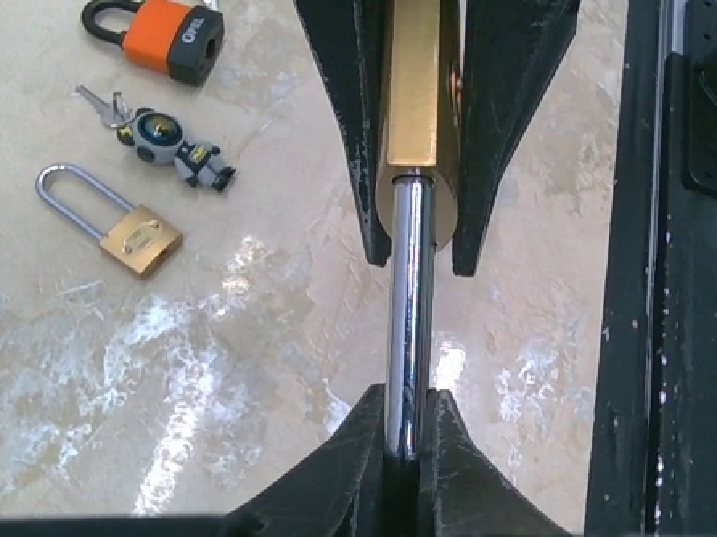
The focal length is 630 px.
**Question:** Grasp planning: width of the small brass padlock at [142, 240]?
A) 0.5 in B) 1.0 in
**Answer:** B)

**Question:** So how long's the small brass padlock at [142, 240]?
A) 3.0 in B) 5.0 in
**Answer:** A)

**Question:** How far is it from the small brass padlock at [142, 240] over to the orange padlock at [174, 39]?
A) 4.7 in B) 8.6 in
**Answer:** A)

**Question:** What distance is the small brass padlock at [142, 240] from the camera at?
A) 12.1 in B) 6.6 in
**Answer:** A)

